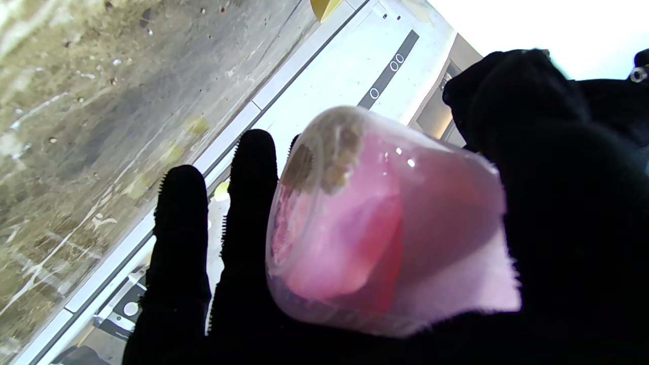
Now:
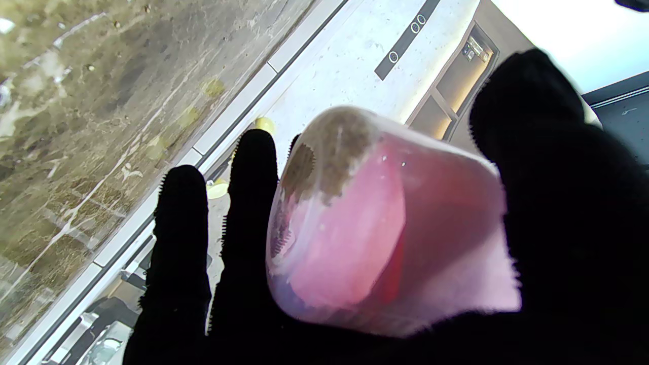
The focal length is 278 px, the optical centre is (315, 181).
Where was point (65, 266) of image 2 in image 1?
[29, 319]
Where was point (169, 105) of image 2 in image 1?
[144, 155]
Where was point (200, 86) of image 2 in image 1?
[177, 133]
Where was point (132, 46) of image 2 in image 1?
[98, 114]
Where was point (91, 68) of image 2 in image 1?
[53, 140]
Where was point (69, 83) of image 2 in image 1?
[29, 156]
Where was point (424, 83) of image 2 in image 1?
[404, 118]
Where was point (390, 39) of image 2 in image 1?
[370, 77]
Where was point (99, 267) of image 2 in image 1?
[70, 314]
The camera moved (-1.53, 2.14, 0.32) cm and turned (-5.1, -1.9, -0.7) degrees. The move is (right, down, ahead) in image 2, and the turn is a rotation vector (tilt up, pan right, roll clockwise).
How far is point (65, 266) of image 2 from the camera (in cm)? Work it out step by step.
Match in image 1: (29, 319)
Lens distortion: too large to triangulate
Depth by eye ~ 30.4 cm
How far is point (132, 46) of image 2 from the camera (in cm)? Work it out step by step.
Match in image 1: (98, 114)
Lens distortion: small
Corrected for the turn = (98, 114) rotated by (5.1, 1.9, 0.7) degrees = (108, 87)
Disparity in y = 87 - 46 = 41 px
Pixels from centre = 87 - 181 = -94 px
Depth = (focal length * move down - pixels from centre * move ahead) / disparity = (278 * 2.14 - (-94) * 0.32) / 41 = (594.92 - (-30.08)) / 41 = 625 / 41 = 15.2 cm
